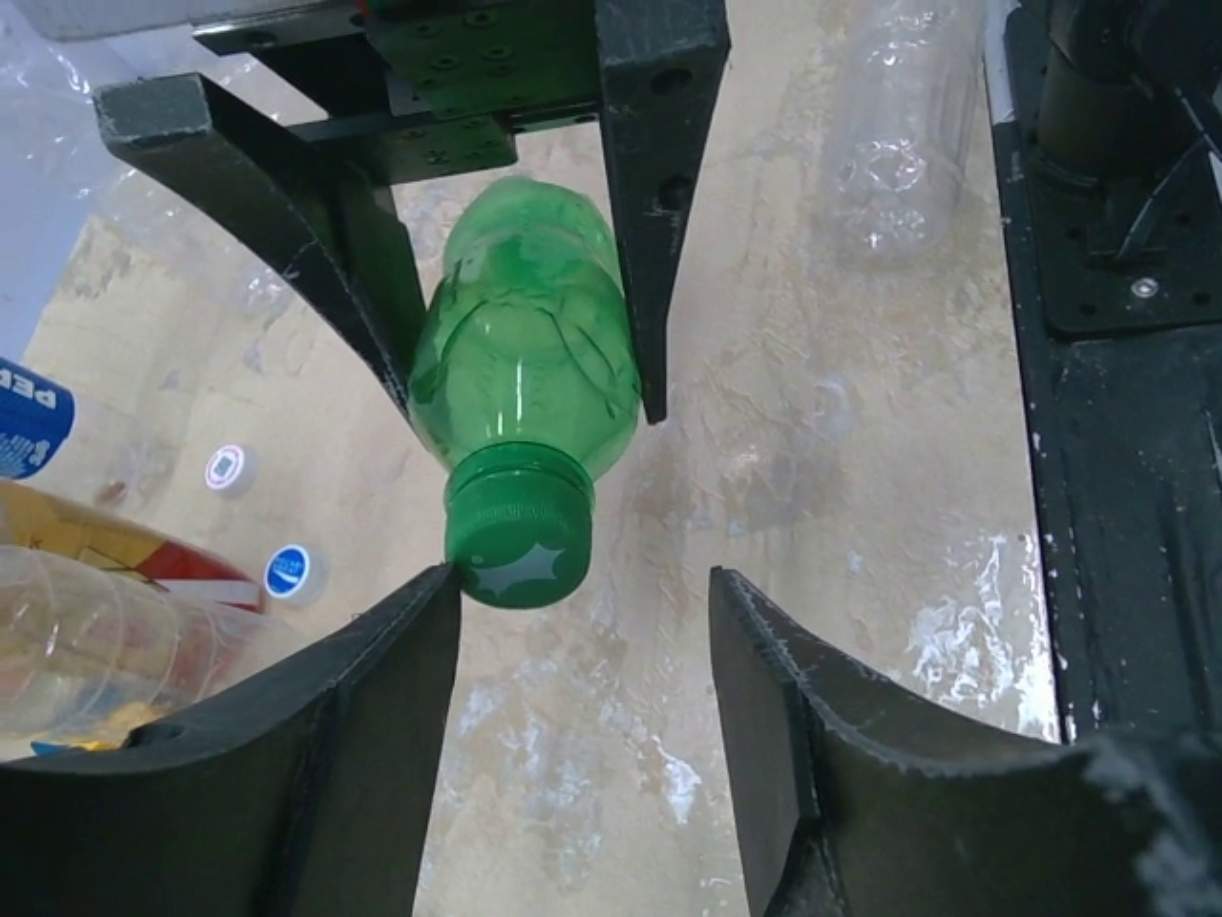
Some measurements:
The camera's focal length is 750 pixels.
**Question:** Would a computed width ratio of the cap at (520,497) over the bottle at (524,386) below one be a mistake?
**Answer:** no

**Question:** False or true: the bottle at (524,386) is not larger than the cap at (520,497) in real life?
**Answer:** false

